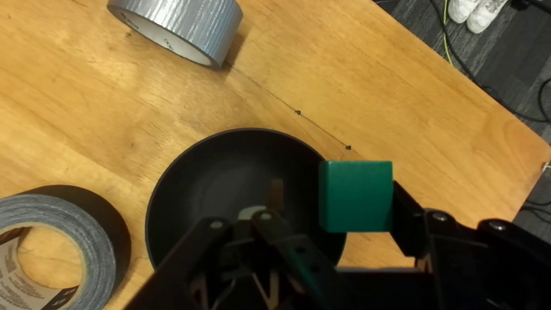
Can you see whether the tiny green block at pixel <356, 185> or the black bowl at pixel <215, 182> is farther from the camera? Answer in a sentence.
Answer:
I think the black bowl.
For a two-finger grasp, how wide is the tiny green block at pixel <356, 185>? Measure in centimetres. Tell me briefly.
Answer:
The tiny green block at pixel <356, 185>: about 3.6 cm.
